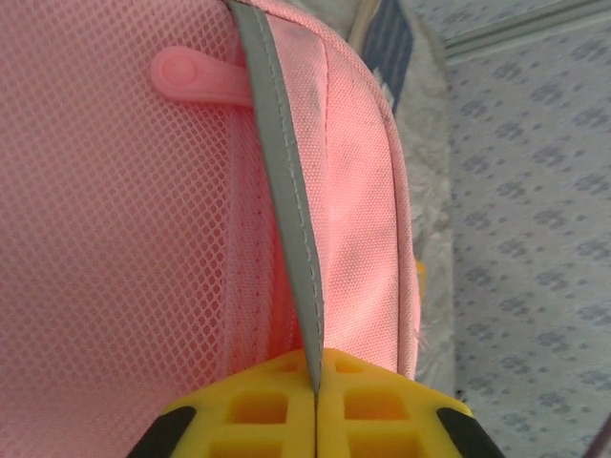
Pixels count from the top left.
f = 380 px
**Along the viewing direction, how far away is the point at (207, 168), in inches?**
3.6

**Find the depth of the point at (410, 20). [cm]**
58.6

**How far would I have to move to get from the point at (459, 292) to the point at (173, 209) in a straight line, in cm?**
78.2

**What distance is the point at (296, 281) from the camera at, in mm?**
70

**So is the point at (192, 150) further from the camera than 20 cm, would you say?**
No

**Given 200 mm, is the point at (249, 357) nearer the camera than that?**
Yes

